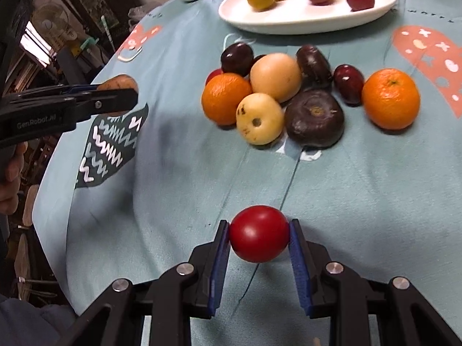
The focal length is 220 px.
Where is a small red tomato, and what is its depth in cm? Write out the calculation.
Pixel: (258, 230)
Opposite edges: (259, 205), (259, 262)
Span in pixels = 262 - 205 = 57 px
Actual span: about 3.0 cm
Depth = focal length * actual span / span in pixels = 220 * 3.0 / 57 = 11.6 cm
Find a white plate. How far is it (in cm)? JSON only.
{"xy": [295, 14], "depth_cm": 24.3}
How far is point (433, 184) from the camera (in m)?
0.122
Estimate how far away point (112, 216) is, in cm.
19.5
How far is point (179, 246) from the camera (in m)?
0.159
